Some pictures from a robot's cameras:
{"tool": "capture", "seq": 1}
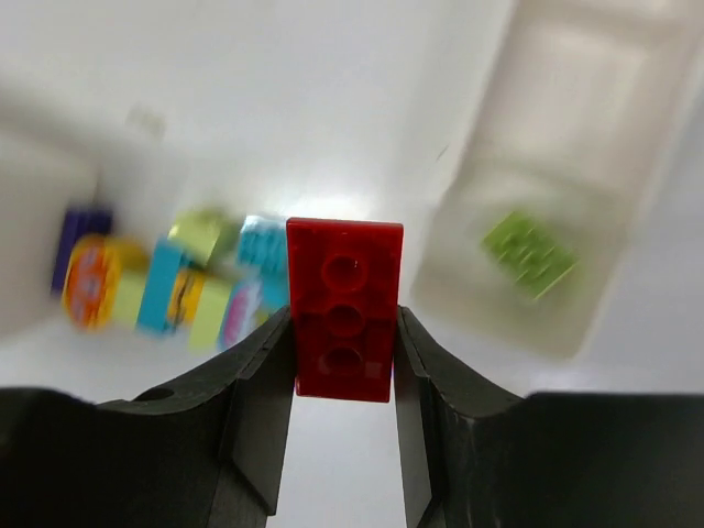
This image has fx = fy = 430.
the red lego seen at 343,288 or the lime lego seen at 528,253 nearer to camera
The red lego
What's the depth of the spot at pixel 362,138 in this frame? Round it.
About 0.28m
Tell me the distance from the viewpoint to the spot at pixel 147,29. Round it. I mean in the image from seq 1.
About 0.29m
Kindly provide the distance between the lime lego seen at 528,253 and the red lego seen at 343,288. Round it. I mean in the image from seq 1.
About 0.16m
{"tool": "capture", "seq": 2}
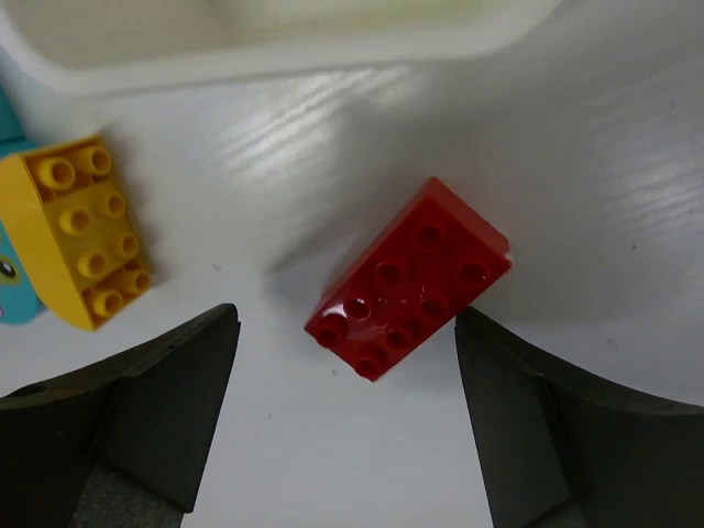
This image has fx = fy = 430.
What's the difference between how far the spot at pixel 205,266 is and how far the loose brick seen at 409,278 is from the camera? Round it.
About 0.04m
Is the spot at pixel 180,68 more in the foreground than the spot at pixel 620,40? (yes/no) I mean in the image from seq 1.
No
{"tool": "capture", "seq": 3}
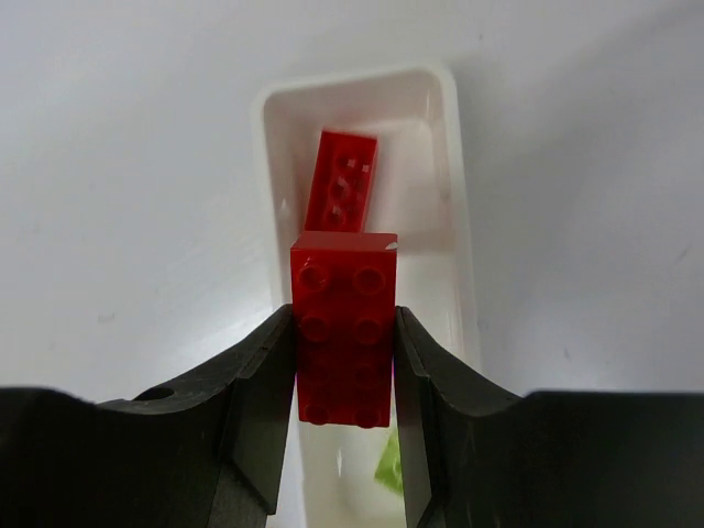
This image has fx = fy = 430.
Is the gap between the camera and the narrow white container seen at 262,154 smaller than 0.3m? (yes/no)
Yes
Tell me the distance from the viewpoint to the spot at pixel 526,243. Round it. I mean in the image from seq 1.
About 0.25m
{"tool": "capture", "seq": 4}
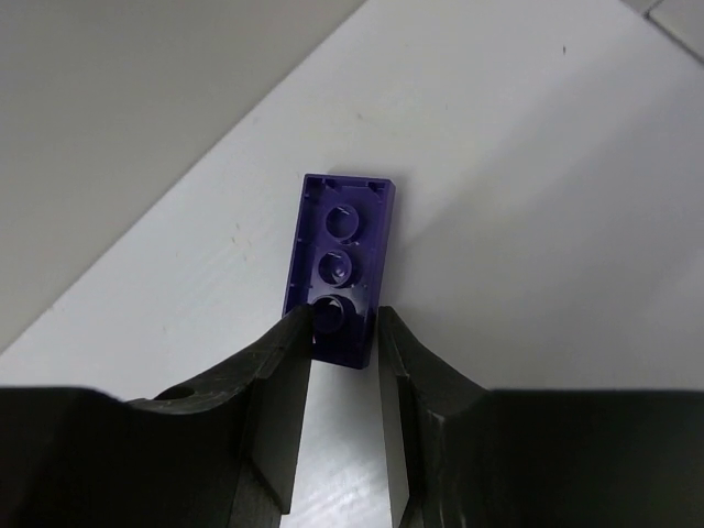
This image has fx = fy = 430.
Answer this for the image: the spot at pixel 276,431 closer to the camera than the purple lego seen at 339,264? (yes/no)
Yes
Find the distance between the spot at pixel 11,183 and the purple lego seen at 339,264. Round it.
About 0.12m
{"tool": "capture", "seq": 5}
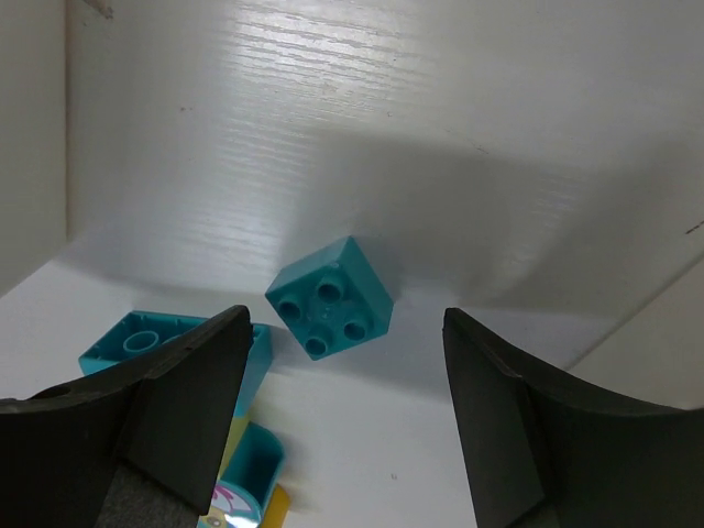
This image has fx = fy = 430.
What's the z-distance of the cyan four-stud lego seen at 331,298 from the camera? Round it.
About 0.14m
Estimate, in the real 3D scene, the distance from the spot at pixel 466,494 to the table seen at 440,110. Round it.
About 0.17m
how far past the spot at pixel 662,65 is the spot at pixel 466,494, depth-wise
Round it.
About 0.09m
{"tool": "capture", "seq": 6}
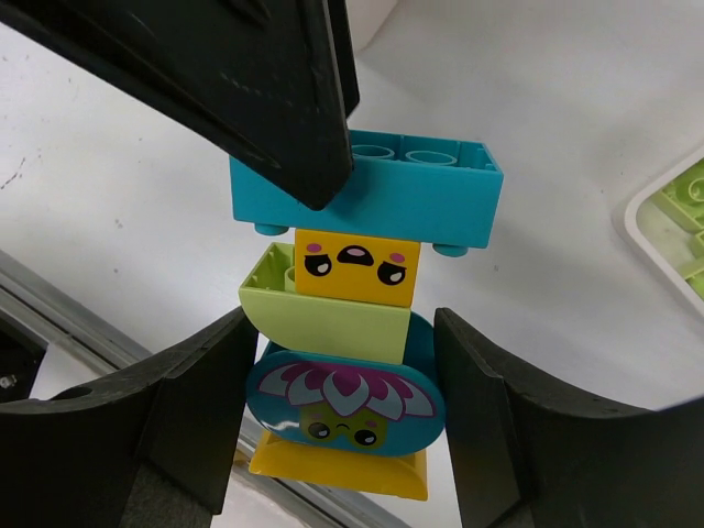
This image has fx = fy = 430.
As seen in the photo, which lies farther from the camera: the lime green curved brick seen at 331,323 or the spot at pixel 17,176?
The spot at pixel 17,176
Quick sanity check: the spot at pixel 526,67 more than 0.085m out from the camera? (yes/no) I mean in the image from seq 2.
Yes
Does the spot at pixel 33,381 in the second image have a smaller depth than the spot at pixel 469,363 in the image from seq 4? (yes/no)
No
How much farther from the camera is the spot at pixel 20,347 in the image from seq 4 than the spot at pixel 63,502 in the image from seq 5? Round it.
0.14m
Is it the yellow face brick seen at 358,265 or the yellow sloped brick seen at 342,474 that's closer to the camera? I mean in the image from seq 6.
The yellow face brick
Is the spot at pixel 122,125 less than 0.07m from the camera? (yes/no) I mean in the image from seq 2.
No
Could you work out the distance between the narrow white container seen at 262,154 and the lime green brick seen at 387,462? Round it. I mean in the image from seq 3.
About 0.19m
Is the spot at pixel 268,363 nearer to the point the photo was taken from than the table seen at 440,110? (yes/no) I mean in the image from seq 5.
No
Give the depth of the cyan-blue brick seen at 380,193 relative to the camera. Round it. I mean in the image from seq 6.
About 0.10m
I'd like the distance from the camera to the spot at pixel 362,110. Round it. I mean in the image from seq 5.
About 0.13m
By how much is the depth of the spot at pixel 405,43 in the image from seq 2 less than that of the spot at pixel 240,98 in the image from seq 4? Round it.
0.05m
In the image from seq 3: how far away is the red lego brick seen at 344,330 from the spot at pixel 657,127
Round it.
About 0.23m
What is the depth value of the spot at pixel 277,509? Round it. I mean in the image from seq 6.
About 0.33m
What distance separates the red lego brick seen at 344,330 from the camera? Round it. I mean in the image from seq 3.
About 0.13m
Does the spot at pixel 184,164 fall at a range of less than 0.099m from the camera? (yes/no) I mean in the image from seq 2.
No
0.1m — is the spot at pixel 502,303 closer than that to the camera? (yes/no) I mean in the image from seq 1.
No
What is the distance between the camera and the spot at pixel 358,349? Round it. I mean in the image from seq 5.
About 0.17m
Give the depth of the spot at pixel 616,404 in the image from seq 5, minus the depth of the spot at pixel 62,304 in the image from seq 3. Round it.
-0.23m
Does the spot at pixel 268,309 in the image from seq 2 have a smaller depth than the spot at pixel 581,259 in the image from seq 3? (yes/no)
Yes
